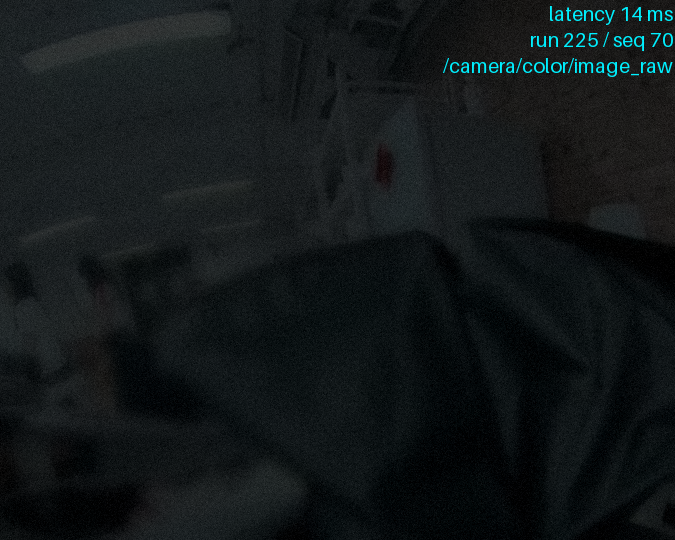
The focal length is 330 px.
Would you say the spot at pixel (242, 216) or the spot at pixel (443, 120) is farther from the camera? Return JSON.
{"answer": "spot at pixel (242, 216)"}

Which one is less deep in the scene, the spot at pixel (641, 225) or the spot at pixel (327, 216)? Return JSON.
{"answer": "spot at pixel (641, 225)"}

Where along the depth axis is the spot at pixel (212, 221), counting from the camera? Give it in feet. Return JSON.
{"answer_ft": 16.9}

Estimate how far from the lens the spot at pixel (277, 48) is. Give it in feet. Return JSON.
{"answer_ft": 8.7}

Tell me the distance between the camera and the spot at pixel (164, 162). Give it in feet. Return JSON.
{"answer_ft": 14.1}

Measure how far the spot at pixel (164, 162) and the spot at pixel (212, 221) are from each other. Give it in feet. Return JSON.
{"answer_ft": 3.7}

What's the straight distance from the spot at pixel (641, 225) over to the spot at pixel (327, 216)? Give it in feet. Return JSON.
{"answer_ft": 6.3}

